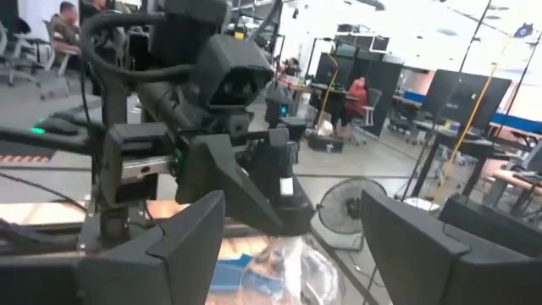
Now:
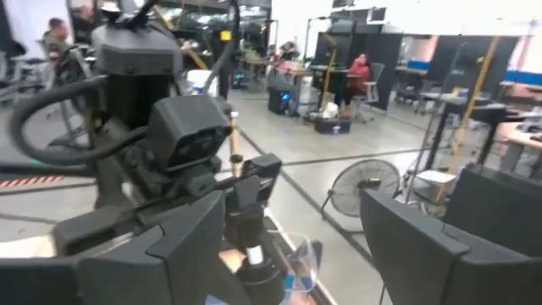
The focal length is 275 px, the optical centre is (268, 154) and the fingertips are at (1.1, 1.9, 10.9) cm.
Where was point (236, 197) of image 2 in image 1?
[267, 140]
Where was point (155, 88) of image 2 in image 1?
[202, 36]
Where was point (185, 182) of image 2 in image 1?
[225, 118]
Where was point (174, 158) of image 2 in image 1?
[219, 94]
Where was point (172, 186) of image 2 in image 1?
[211, 122]
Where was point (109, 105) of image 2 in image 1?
[155, 48]
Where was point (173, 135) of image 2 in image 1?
[222, 65]
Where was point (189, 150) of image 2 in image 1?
[231, 90]
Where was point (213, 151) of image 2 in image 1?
[249, 101]
